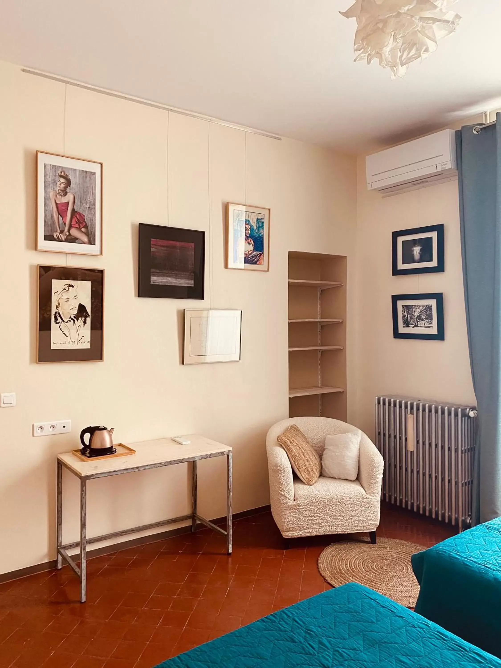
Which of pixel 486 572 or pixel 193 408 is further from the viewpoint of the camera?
pixel 193 408

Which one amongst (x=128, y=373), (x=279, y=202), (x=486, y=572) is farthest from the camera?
(x=279, y=202)

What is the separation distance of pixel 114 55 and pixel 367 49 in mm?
1816

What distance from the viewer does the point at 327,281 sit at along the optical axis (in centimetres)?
477

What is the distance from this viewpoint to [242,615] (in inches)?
105

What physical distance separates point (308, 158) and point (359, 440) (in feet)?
7.91

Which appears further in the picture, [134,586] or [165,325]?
[165,325]

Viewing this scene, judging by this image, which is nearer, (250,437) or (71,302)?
(71,302)

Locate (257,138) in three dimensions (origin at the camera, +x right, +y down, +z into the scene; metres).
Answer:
(0.05, -1.57, 4.07)

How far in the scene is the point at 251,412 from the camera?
13.4ft

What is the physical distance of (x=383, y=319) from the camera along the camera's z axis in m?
4.52

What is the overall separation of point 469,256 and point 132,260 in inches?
95.4

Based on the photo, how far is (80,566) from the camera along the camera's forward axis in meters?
2.88

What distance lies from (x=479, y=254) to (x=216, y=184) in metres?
2.01

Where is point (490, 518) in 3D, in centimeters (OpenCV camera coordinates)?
(169, 130, 358)

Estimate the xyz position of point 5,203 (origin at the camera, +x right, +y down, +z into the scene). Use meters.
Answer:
(-1.45, -0.77, 3.01)

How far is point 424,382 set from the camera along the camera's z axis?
13.7ft

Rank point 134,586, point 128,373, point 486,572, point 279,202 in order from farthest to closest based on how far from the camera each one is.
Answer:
point 279,202 → point 128,373 → point 134,586 → point 486,572

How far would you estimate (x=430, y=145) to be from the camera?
383cm

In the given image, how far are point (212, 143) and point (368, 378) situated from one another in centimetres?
245

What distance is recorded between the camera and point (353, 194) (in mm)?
4734

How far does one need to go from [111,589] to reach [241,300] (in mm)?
2180

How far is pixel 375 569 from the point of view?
3.15 m
